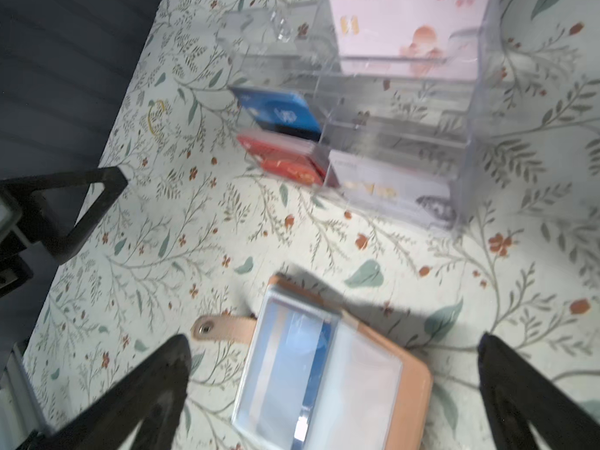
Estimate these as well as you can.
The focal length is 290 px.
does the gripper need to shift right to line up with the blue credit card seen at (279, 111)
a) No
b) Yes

a

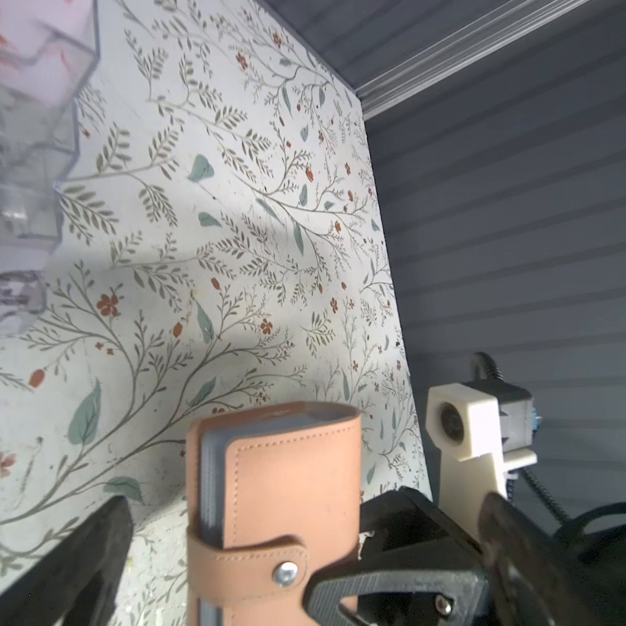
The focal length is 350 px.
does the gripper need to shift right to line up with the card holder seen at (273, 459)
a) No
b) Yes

a

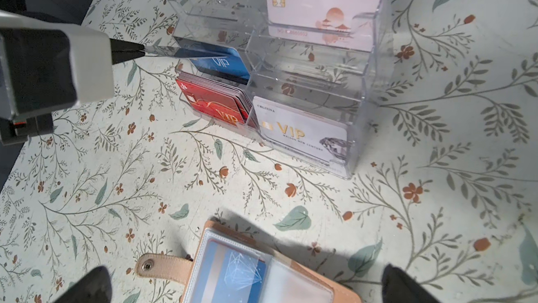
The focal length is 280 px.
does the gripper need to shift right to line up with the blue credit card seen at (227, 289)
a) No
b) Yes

a

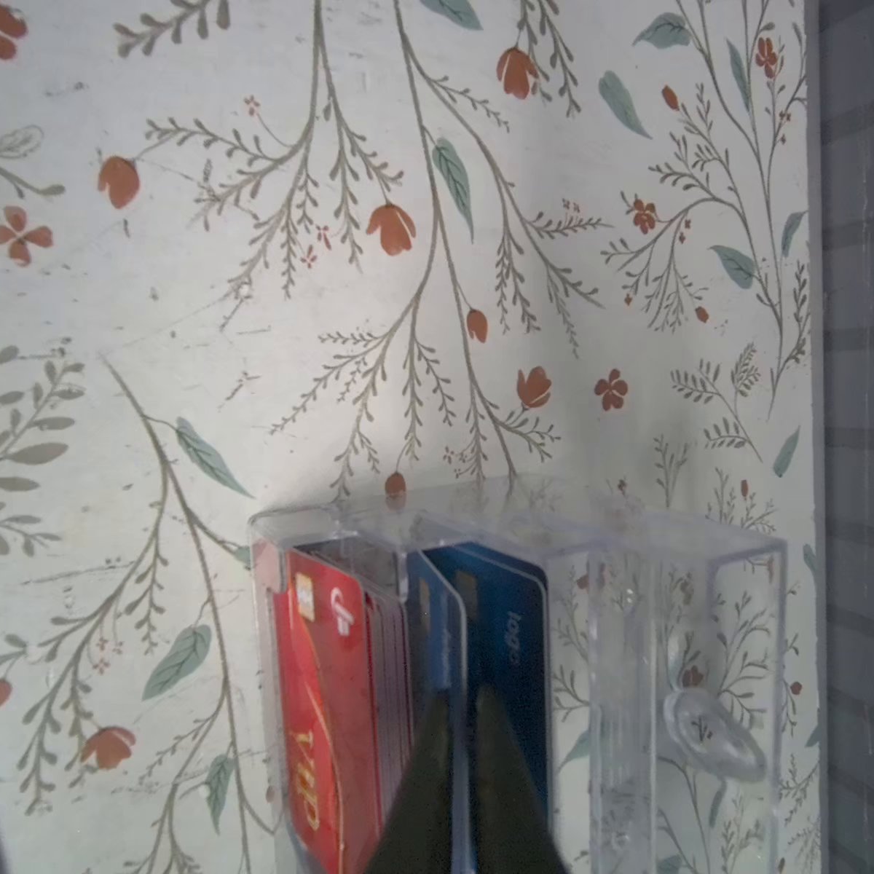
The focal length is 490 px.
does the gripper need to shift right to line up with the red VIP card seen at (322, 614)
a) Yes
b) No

b

